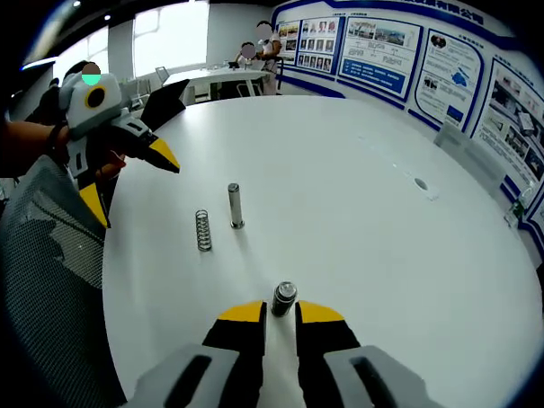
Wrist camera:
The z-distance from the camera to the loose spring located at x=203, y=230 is 8.0 inches.
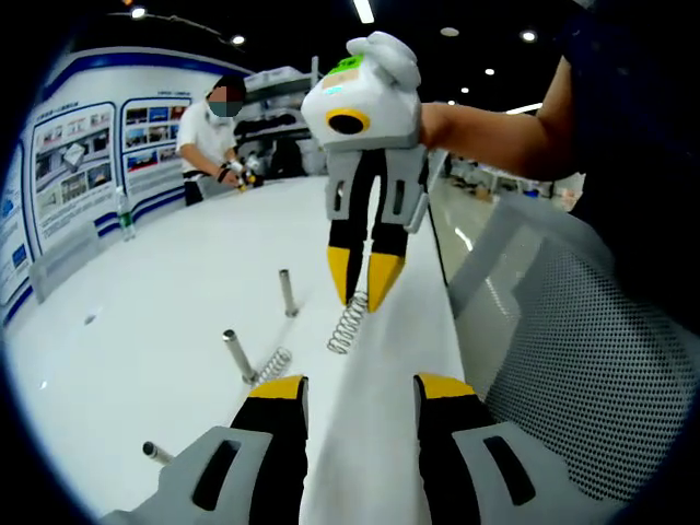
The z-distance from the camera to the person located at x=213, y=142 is 45.2 inches.
